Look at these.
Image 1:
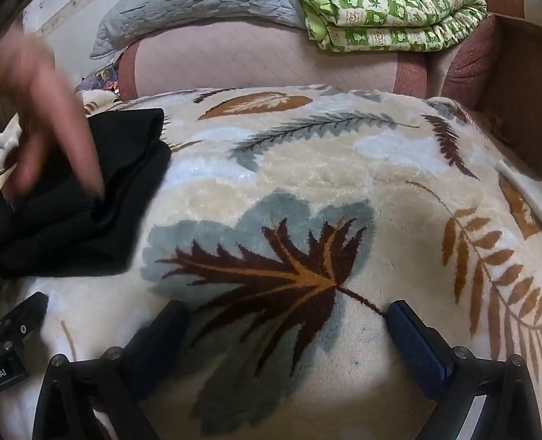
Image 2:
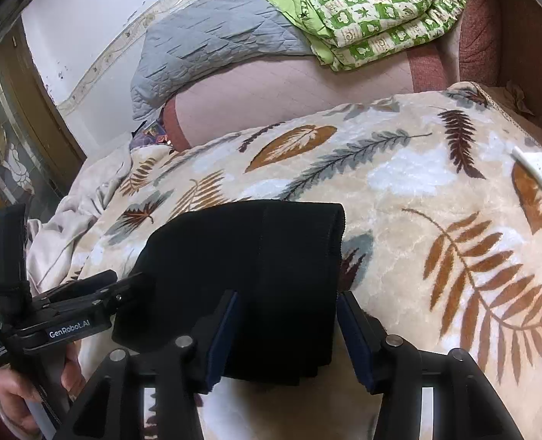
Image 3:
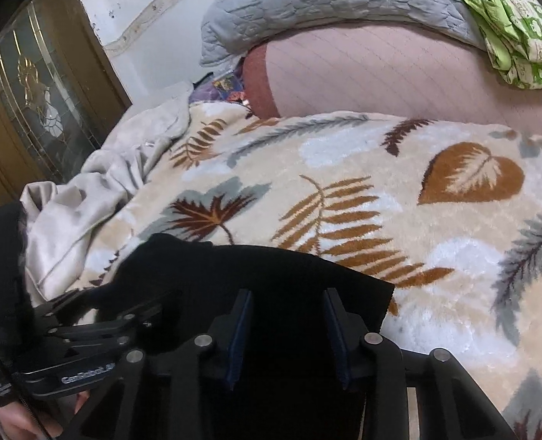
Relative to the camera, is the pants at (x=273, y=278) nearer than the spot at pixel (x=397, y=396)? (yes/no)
No
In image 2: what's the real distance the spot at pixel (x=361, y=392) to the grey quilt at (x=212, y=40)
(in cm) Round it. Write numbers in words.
Sixty-eight centimetres
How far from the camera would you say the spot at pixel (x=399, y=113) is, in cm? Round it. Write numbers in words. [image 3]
Thirty-four centimetres
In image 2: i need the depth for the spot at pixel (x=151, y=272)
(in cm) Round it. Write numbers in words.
Twenty centimetres
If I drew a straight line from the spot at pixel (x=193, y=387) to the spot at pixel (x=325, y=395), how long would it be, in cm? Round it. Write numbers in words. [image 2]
Eleven centimetres
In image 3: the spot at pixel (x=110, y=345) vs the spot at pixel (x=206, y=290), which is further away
The spot at pixel (x=206, y=290)
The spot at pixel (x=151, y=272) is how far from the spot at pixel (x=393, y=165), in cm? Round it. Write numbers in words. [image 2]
Twenty-eight centimetres
